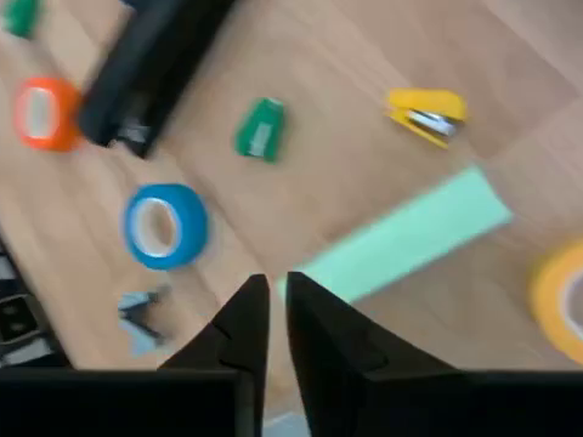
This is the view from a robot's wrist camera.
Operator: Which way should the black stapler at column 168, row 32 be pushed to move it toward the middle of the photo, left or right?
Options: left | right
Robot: right
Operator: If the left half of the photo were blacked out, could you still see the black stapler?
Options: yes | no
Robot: no
